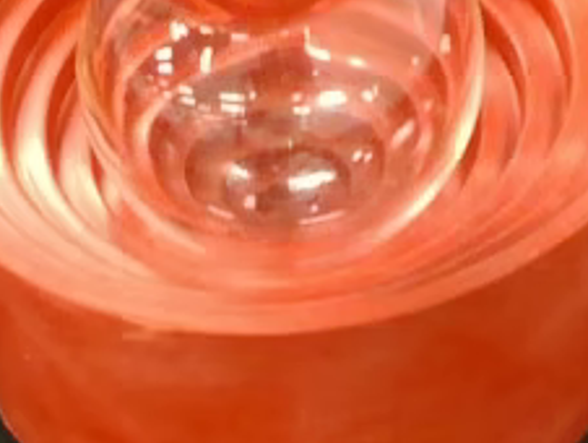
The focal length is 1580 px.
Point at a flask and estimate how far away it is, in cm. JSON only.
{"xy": [282, 42], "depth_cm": 17.6}
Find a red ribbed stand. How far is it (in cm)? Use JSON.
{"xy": [368, 407], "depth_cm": 17.3}
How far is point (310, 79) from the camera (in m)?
0.179
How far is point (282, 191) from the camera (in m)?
0.187
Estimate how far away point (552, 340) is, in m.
0.177
